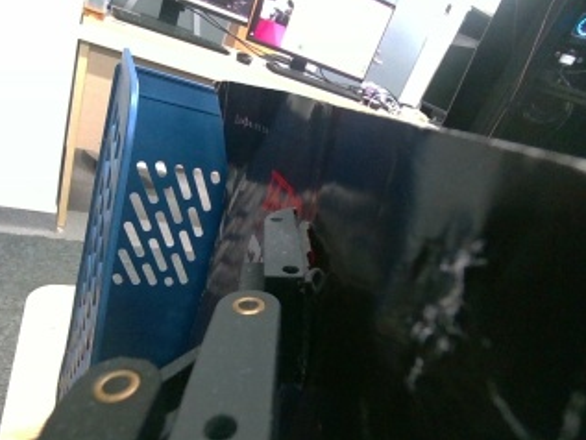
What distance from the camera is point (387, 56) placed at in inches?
145.16

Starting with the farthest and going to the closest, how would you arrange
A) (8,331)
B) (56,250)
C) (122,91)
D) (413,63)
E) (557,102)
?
1. (413,63)
2. (557,102)
3. (56,250)
4. (8,331)
5. (122,91)

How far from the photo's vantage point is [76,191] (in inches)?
65.68

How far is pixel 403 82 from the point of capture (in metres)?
3.775

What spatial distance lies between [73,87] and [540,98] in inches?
63.97

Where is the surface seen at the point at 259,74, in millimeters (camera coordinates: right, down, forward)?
(-131, -565, 1548)

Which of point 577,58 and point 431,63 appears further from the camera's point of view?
point 431,63

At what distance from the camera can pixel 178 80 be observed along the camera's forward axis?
0.197m

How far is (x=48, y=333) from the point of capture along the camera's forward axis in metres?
0.349

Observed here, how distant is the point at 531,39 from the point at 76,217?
5.895 feet

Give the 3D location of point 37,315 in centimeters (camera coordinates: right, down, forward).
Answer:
(-24.1, 9.0, 36.1)

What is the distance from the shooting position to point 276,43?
1.779 metres

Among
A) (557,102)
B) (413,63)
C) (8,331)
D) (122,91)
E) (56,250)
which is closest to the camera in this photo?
(122,91)

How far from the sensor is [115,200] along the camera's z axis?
138 mm

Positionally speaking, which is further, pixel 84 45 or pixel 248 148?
pixel 84 45

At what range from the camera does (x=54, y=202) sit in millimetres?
1413

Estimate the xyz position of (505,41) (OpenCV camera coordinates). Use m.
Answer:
(0.748, -0.630, 1.447)

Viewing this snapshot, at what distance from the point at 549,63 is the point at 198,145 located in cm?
164.5

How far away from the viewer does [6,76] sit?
1.147 m

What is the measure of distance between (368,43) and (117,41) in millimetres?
1187

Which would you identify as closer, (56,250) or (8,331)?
(8,331)

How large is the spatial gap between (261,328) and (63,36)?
1.399 metres

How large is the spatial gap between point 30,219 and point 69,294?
1.239 metres
